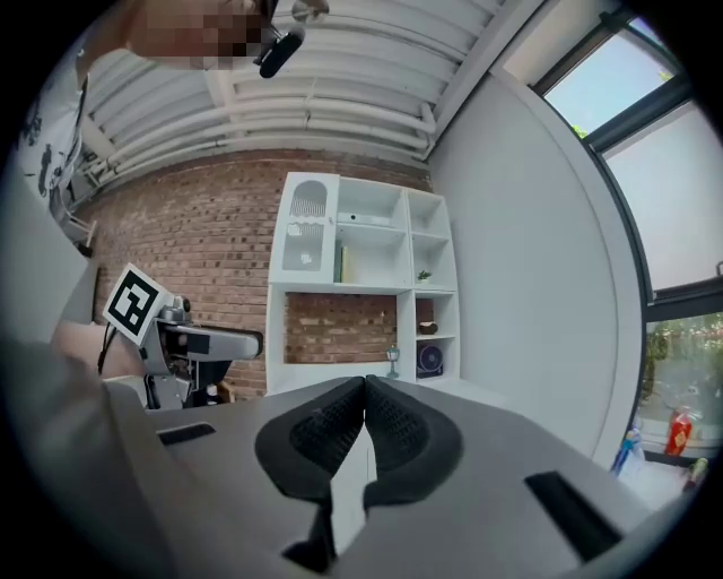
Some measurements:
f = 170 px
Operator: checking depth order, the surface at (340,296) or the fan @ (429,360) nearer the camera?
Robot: The fan @ (429,360)
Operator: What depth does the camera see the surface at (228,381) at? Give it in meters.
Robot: 0.914 meters
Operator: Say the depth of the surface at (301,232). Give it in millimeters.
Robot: 833 millimeters
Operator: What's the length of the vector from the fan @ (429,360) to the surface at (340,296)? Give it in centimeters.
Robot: 69.3 centimeters
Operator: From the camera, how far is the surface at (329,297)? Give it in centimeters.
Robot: 114.0 centimeters
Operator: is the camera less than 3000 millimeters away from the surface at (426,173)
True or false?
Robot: True
